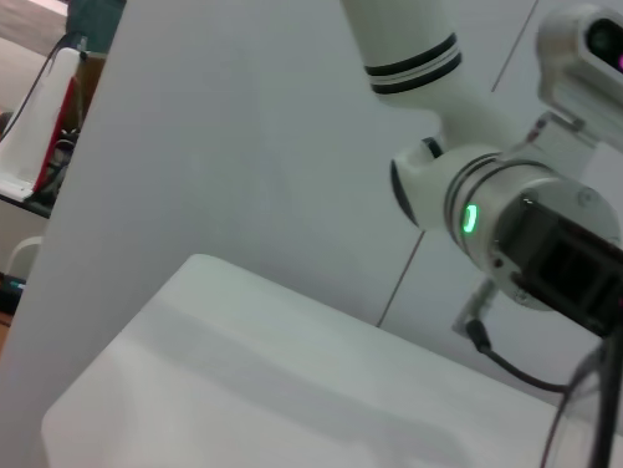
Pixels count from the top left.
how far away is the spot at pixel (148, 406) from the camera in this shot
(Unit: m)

0.483

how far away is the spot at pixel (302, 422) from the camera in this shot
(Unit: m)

0.549

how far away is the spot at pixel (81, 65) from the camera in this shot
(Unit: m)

1.650

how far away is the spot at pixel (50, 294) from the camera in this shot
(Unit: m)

0.826

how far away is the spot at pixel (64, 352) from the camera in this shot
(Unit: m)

0.841

